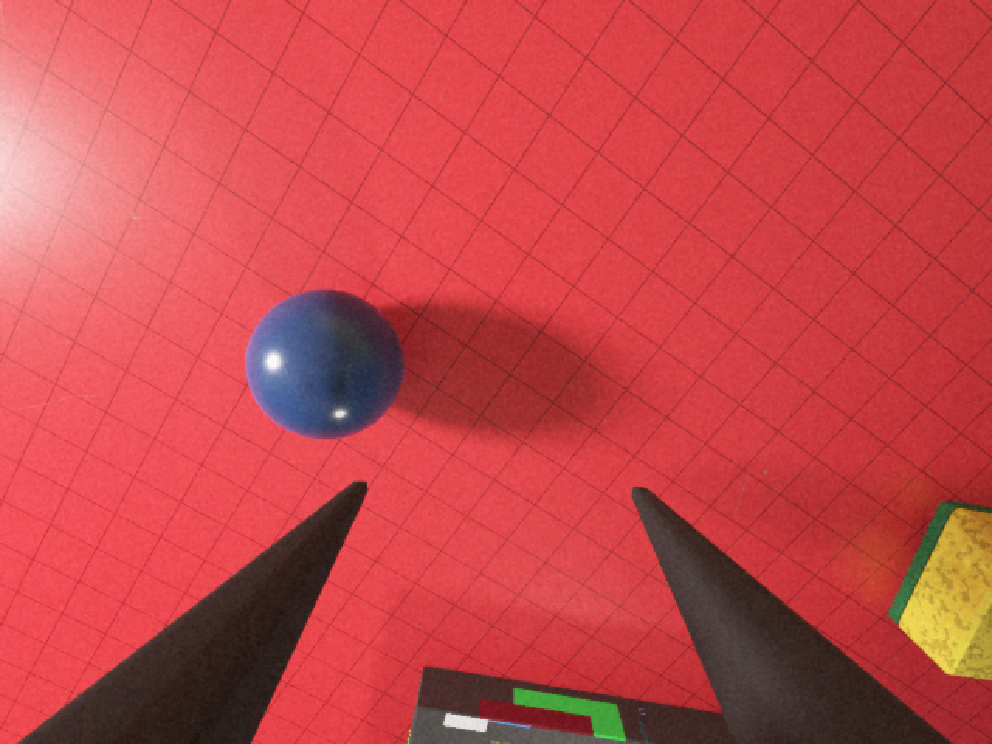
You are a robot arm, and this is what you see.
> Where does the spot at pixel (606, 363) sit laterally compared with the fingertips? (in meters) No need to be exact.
0.05m right or so.
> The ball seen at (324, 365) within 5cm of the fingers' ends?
No.
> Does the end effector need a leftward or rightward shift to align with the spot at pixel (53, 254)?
left
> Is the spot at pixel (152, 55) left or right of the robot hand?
left
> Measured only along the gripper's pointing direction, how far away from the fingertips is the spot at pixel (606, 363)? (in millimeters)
Something like 67mm.
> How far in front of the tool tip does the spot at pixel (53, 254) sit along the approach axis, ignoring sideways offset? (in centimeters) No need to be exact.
6cm or so.
